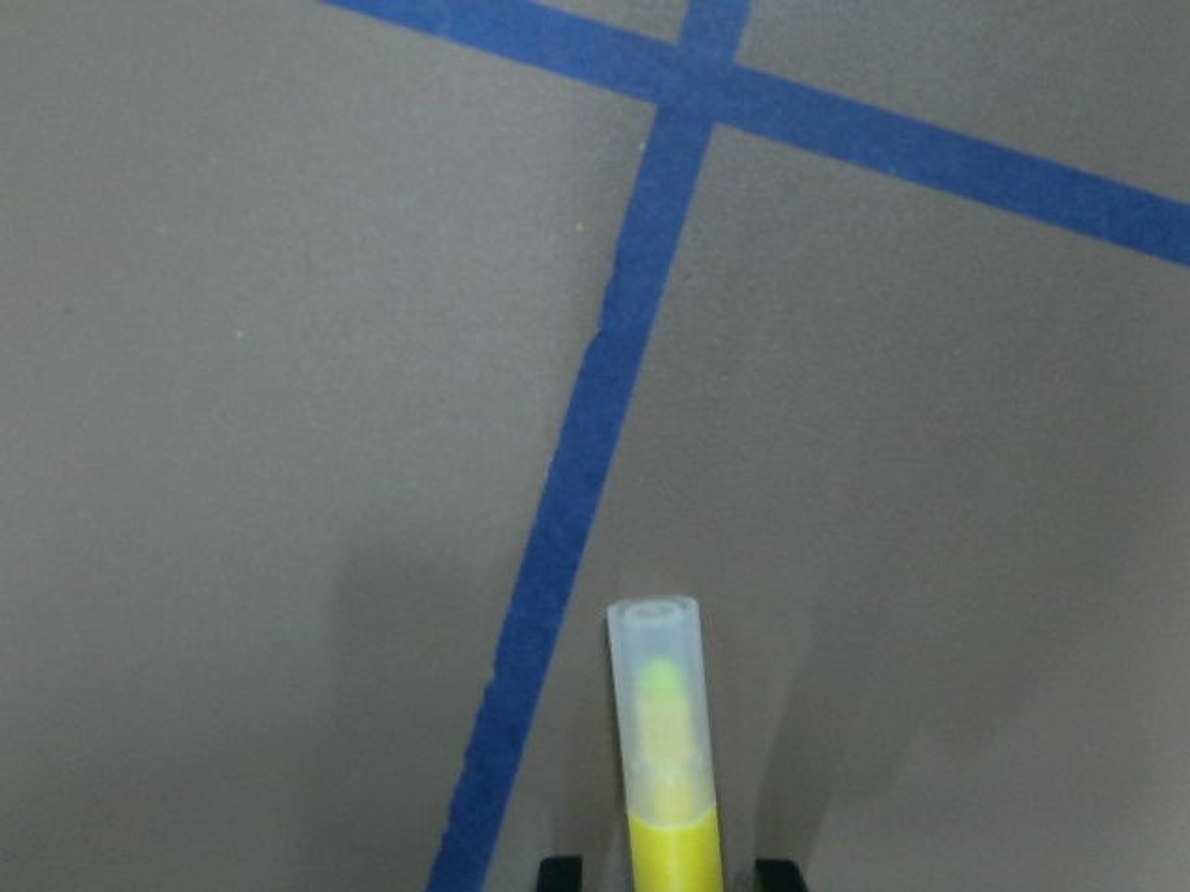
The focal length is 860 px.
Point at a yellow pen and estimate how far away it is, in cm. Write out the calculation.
Position in the image: (655, 632)
Edges: (621, 750), (709, 742)
Span in the image = √((709 − 621)² + (750 − 742)²) = 88 px
Real span ≈ 1.5 cm
Depth = focal length × real span / span in the image = 860 × 1.5 / 88 = 14.7 cm
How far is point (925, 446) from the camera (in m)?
0.153
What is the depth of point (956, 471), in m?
0.153
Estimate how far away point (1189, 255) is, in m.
0.150
